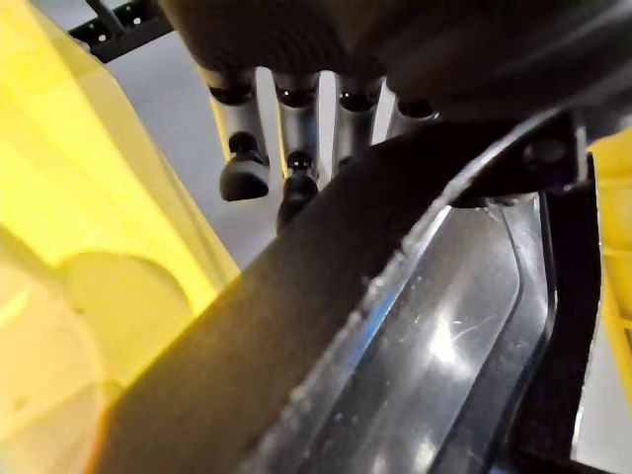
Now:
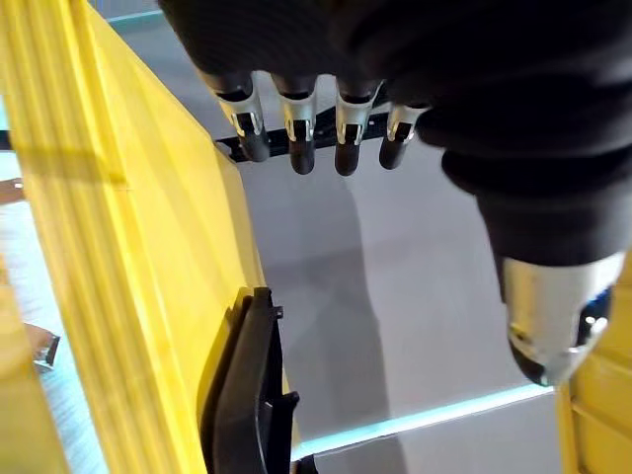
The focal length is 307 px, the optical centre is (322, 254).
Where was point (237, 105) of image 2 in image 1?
on the gripper
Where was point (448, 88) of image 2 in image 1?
on the gripper
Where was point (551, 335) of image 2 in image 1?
moved
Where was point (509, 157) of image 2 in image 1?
on the gripper
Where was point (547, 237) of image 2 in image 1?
on the gripper
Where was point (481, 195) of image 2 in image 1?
on the gripper
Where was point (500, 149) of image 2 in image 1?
on the gripper
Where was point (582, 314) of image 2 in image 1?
on the gripper
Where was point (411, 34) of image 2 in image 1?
on the gripper
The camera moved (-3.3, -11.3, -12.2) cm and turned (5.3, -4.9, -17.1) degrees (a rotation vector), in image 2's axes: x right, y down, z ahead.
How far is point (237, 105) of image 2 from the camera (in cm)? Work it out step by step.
Same point in image 1: it moves with the camera, so can't triangulate
Depth ≈ 11.4 cm
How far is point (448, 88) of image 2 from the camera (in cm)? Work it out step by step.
Same point in image 1: it moves with the camera, so can't triangulate
Depth ≈ 4.9 cm
